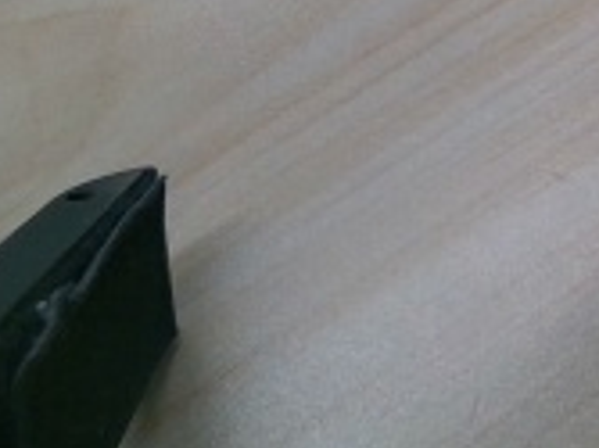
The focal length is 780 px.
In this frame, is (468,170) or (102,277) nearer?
(102,277)

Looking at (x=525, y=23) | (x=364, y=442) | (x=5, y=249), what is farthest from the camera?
(x=525, y=23)

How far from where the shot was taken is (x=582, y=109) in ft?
0.392

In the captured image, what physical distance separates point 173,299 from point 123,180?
0.029m

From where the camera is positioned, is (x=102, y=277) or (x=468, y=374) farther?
(x=468, y=374)

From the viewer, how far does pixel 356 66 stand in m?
0.127

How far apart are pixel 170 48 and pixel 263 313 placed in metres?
0.048

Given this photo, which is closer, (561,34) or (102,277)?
(102,277)

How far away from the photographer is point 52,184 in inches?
4.90

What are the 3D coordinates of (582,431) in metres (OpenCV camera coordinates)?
(0.038, 0.028, 0.103)

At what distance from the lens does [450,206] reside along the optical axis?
116 mm

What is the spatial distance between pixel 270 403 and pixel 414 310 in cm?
2.3

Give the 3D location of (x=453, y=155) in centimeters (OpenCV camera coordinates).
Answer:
(2.4, -1.1, 11.9)

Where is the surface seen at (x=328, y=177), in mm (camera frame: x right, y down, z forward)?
(5, -7, 120)

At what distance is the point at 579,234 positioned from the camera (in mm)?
113

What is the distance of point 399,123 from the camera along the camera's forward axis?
122 millimetres

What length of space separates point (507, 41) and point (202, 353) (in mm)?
69

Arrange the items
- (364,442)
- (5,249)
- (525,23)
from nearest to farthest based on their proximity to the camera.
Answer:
(5,249) → (364,442) → (525,23)

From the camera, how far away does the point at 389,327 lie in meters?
0.111

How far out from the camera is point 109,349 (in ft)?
0.265

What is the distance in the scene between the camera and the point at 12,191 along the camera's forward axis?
0.124 metres

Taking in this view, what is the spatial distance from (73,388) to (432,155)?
0.066m
